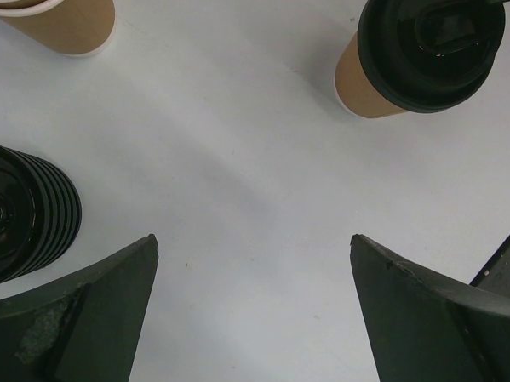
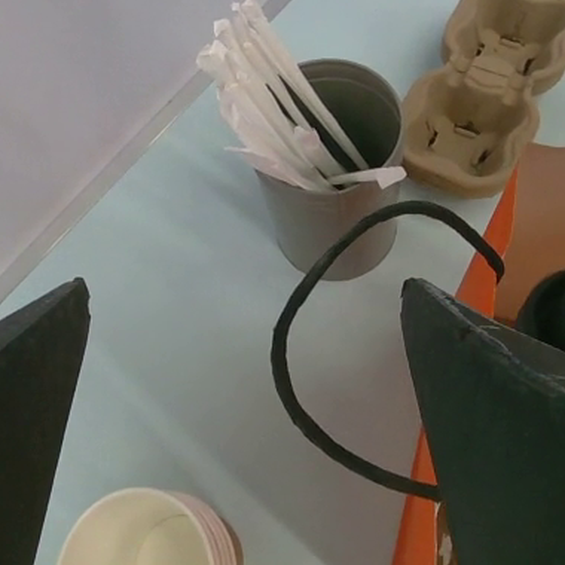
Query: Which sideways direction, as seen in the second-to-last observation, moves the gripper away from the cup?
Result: left
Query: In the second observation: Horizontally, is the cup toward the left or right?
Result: left
